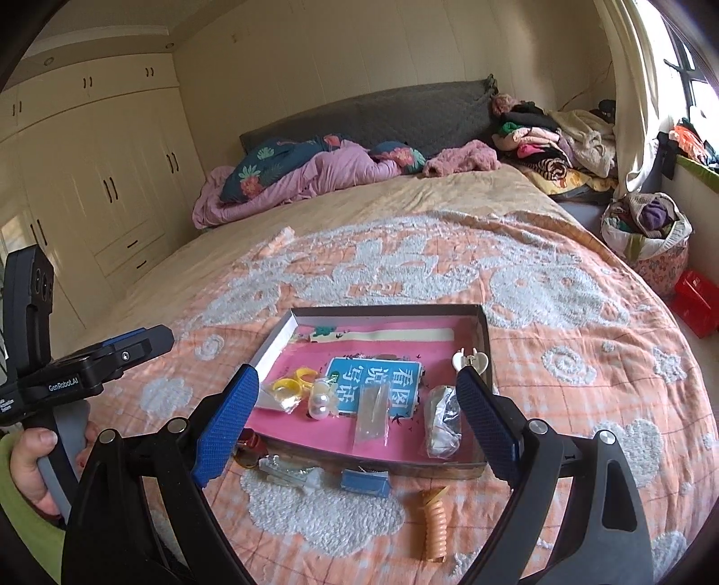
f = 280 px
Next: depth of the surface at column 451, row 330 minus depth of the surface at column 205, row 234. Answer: -1151 mm
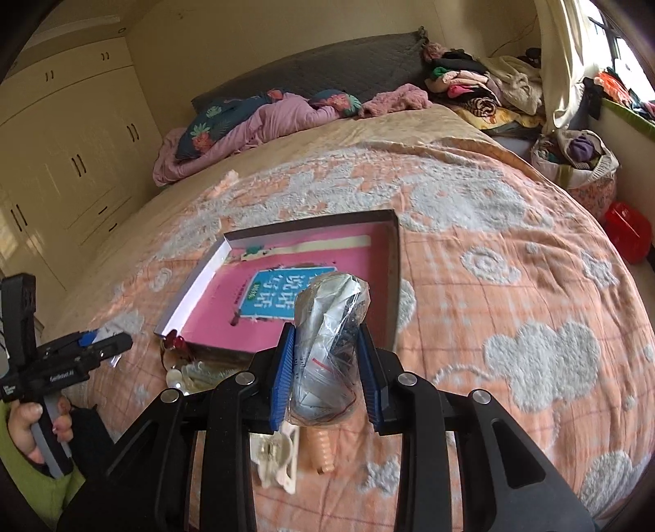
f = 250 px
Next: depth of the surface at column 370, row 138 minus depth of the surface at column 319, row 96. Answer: -470 mm
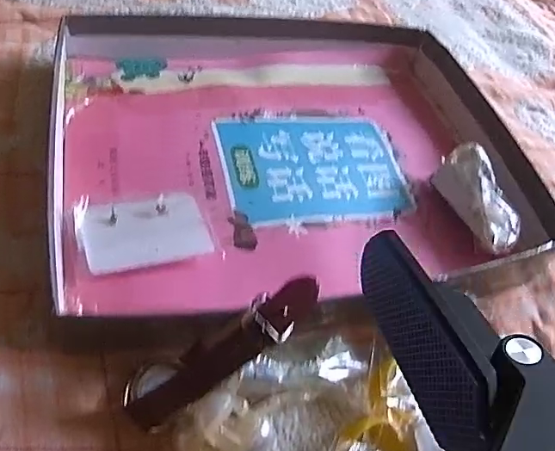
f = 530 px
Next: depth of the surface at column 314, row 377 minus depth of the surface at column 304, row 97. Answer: -137 mm
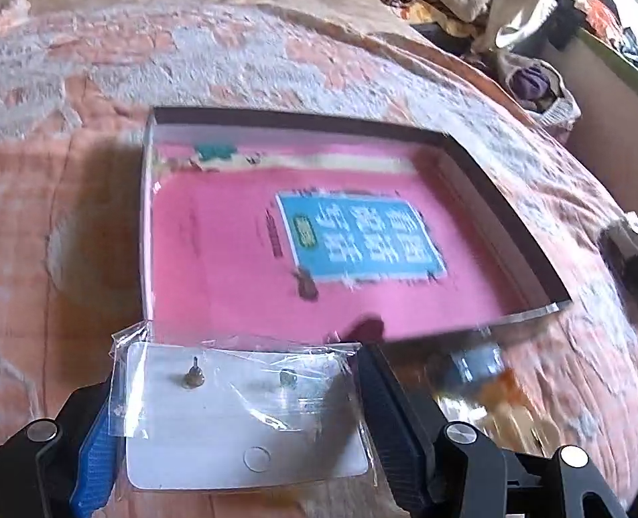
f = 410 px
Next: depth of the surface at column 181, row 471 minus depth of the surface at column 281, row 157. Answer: -273 mm
